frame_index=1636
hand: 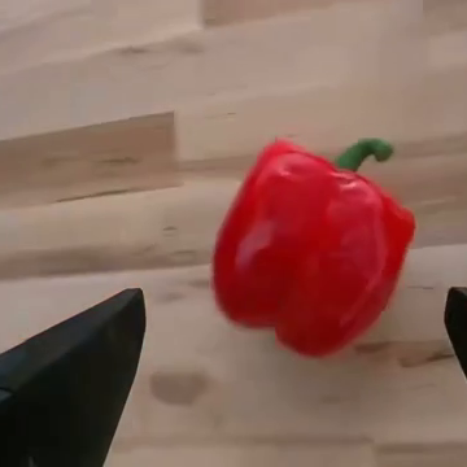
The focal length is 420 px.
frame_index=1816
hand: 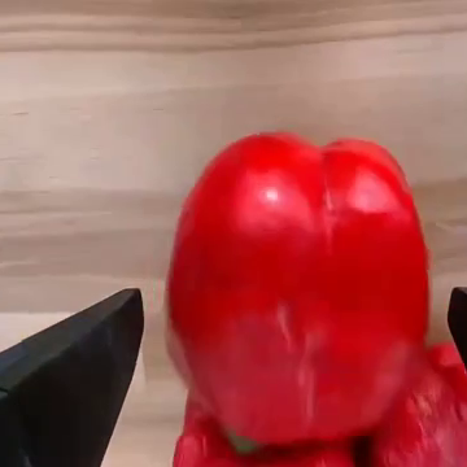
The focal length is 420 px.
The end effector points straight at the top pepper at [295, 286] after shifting 0.3 cm left and 0.6 cm up.
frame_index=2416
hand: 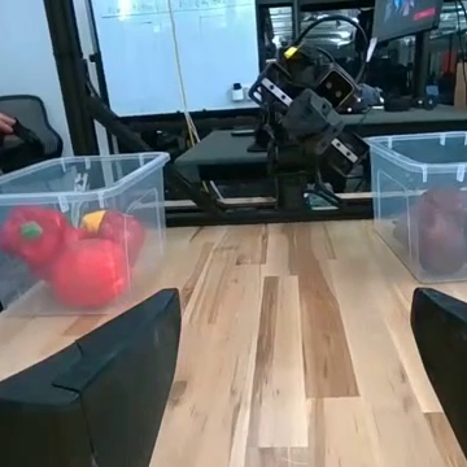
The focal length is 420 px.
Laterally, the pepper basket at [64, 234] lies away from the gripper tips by 22.6 cm left.
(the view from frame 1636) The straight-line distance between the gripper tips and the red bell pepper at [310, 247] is 5.4 cm.
